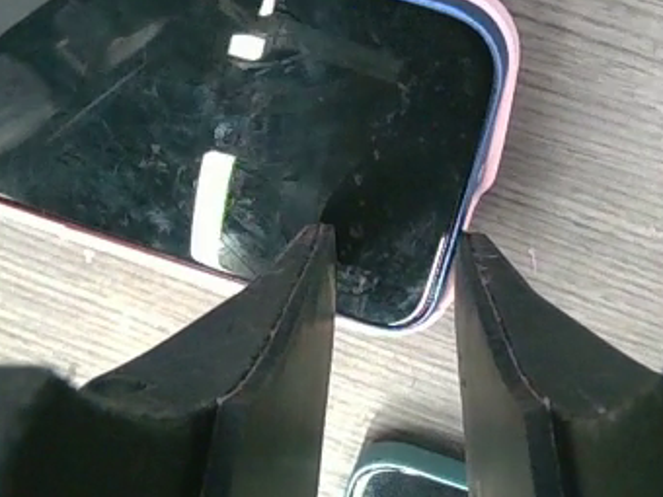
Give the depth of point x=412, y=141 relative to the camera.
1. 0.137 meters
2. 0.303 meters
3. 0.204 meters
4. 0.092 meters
1. 0.137 meters
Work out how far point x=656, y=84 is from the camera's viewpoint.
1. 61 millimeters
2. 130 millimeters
2. 130 millimeters
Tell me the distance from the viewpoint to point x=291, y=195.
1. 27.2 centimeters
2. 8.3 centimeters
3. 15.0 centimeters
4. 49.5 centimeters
3. 15.0 centimeters
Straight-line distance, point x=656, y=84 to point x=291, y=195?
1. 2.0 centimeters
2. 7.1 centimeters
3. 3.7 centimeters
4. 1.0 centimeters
2. 7.1 centimeters
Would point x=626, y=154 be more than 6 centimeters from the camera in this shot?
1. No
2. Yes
2. Yes
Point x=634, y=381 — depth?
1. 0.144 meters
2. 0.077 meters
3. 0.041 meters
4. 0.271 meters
2. 0.077 meters
